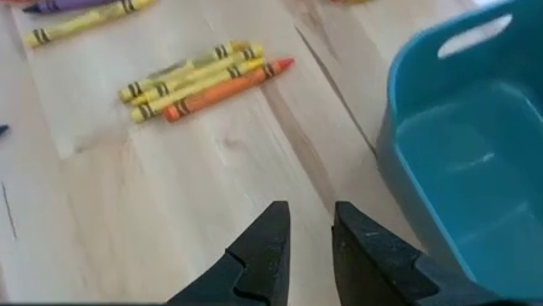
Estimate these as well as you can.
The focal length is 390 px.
At what distance from the camera does the spot at pixel (200, 190) appear? Tell me briefly. Answer: 23.5cm, roughly.
does the spot at pixel (530, 125) sit further than 10cm away from the lens
Yes or no? Answer: Yes
distance from camera to the spot at pixel (305, 122)? Tell me briefly. Answer: Somewhere near 25.2cm.
Work out how far the spot at pixel (403, 117) is from the camera's viewpoint. Tell me briefly. Answer: Roughly 24.1cm.
depth of the spot at pixel (471, 169)
Tell me briefly. Answer: It's 23.7cm away.
Looking at this photo, what's the depth of the spot at pixel (299, 58)? Tell me briefly. Answer: About 26.9cm.
